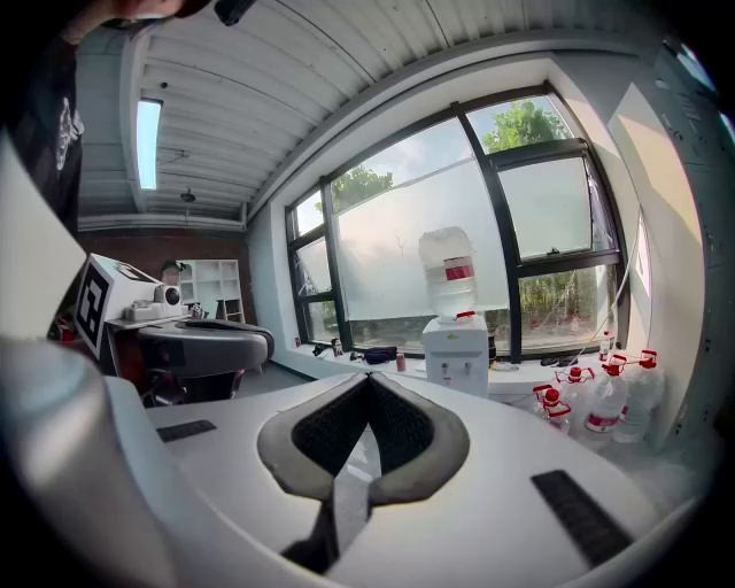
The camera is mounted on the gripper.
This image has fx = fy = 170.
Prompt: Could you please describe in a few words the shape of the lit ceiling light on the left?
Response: Long, narrow rectangle

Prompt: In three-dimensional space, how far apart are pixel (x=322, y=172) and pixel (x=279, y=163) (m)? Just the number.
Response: 0.65

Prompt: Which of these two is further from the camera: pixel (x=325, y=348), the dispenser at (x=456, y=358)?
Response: pixel (x=325, y=348)

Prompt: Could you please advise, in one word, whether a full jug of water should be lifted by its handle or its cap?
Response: Handle

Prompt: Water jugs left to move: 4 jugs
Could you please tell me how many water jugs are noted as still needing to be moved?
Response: 4 jugs

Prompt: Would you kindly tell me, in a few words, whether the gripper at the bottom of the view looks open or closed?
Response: Closed, tips together

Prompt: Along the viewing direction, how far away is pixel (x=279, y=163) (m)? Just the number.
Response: 1.92

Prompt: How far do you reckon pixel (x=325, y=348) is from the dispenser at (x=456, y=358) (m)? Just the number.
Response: 1.72

